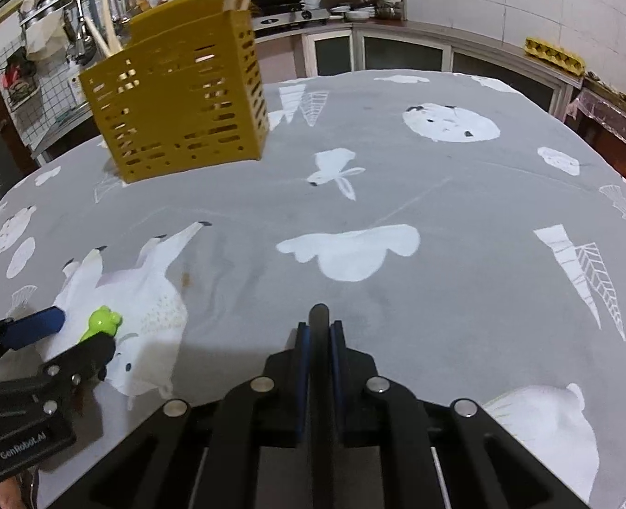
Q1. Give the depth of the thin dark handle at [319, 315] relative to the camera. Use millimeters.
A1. Around 135 mm.

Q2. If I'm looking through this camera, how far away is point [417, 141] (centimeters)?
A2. Maybe 22.6 cm.

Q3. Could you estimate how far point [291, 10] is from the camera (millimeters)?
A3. 1010 mm, roughly.

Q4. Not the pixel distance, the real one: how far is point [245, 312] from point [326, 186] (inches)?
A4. Looks like 4.1 in.

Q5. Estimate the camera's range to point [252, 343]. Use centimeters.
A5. It's roughly 12.8 cm from the lens.

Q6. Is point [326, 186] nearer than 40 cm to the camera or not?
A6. Yes

